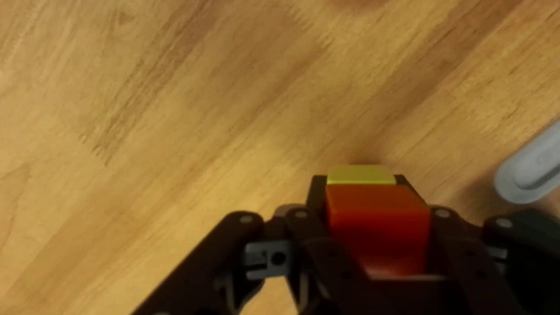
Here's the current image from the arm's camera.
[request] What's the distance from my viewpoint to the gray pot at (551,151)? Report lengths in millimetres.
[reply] Roughly 171 mm
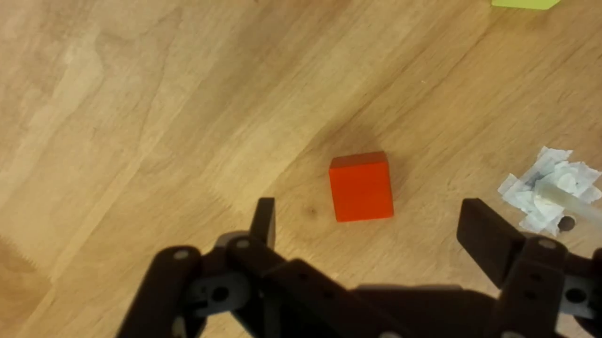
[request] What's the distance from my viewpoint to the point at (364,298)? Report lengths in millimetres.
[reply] Roughly 86 mm
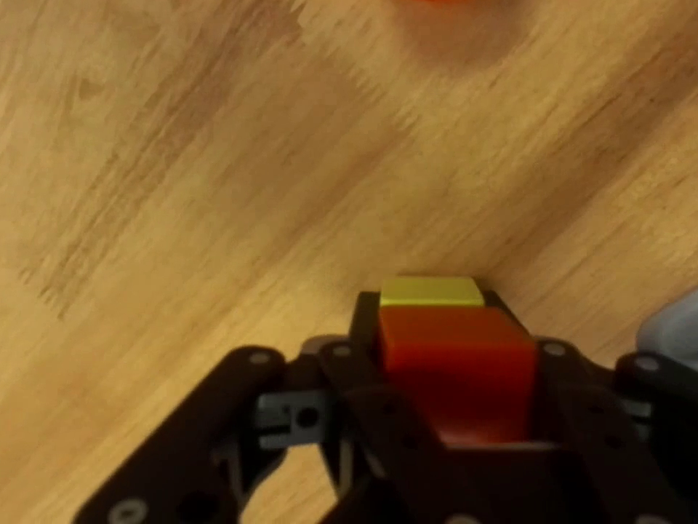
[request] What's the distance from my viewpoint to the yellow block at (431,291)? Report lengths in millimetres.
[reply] Roughly 160 mm
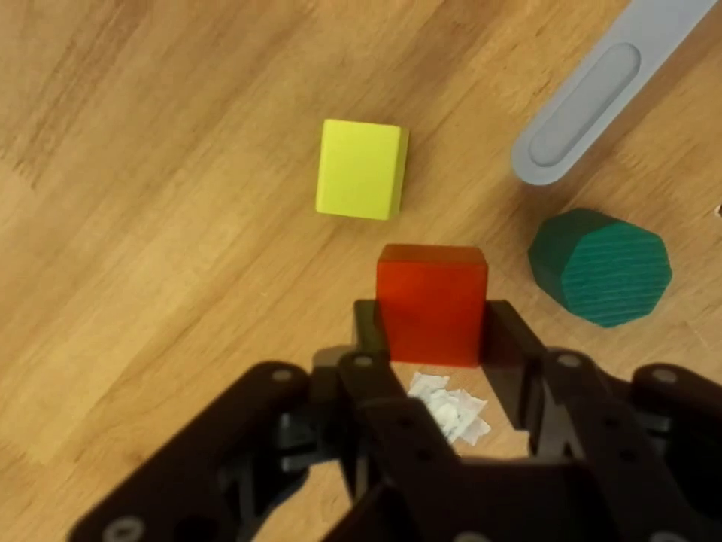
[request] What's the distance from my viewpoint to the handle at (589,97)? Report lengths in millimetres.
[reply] Roughly 169 mm
